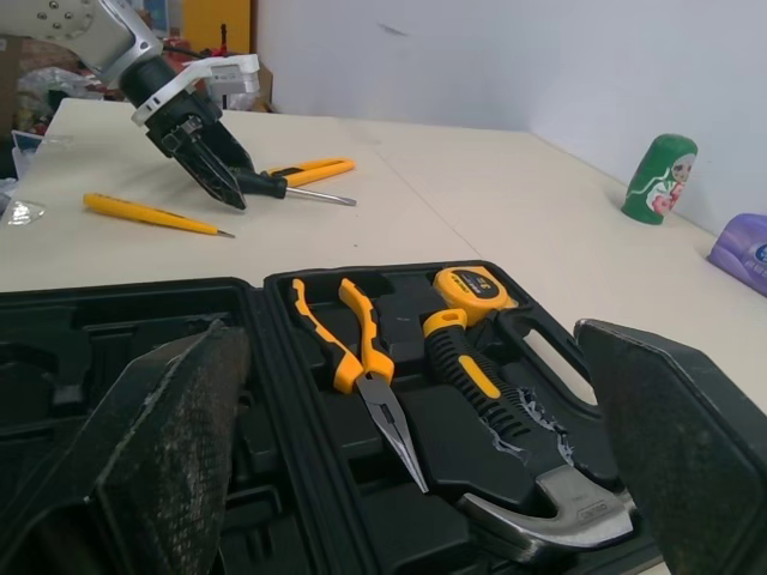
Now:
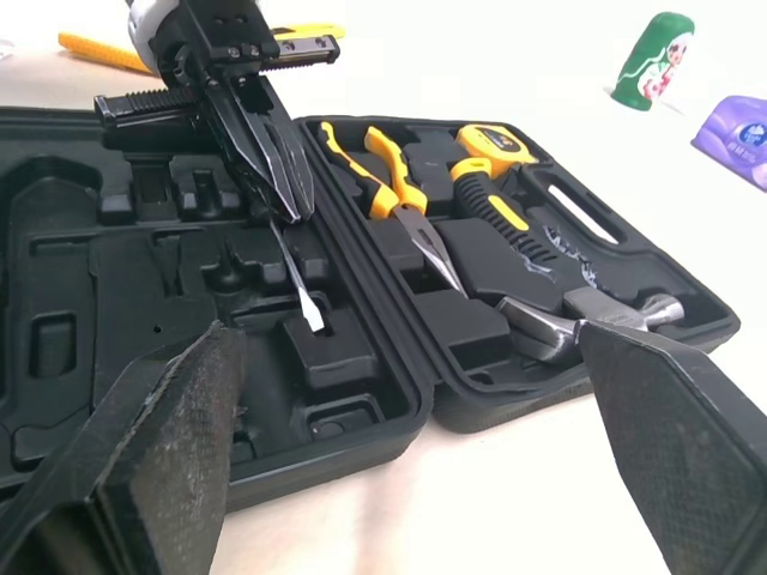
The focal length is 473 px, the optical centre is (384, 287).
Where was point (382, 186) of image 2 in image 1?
[347, 353]
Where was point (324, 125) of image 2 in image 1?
[295, 282]
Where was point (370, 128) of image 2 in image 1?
[344, 281]
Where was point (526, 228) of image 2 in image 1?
[498, 395]
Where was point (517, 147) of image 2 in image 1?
[495, 291]
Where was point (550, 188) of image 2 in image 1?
[529, 335]
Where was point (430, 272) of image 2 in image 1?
[390, 458]
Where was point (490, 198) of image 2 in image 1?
[461, 358]
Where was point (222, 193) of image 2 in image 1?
hidden
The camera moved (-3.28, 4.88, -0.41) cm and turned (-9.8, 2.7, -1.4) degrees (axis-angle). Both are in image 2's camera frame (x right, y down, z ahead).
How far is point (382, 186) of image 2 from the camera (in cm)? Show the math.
In image 1: (347, 353)
Lens distortion: small
With the camera's turn undone = (347, 353) rotated by (9.8, -2.7, 1.4) degrees = (324, 271)
Shift in y = 271 - 186 = 85 px
Pixels from centre = 271 - 287 = -16 px
Depth = (focal length * move down - pixels from centre * move ahead) / shift = (473 * 4.88 - (-16) * (-0.41)) / 85 = (2308.24 - 6.56) / 85 = 2301.68 / 85 = 27.1 cm
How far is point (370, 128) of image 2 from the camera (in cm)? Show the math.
In image 1: (344, 281)
Lens distortion: small
With the camera's turn undone = (344, 281) rotated by (9.8, -2.7, 1.4) degrees = (322, 198)
Shift in y = 198 - 128 = 70 px
Pixels from centre = 198 - 287 = -89 px
Depth = (focal length * move down - pixels from centre * move ahead) / shift = (473 * 4.88 - (-89) * (-0.41)) / 70 = (2308.24 - 36.49) / 70 = 2271.75 / 70 = 32.5 cm
